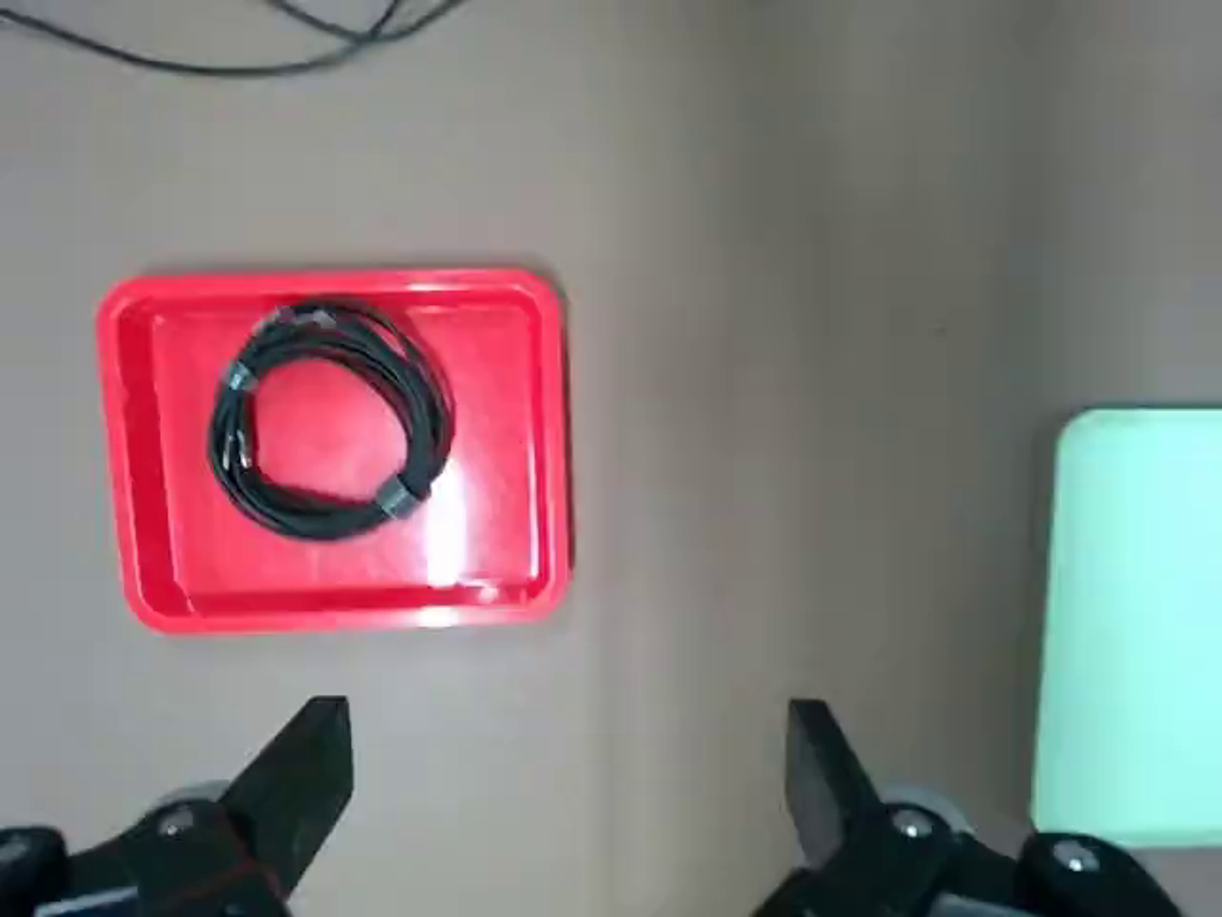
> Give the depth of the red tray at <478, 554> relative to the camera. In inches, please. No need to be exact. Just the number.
23
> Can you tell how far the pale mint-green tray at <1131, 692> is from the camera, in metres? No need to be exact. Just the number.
0.63
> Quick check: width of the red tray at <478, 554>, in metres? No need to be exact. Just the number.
0.33
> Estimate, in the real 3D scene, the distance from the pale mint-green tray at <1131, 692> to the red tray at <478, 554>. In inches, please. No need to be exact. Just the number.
22
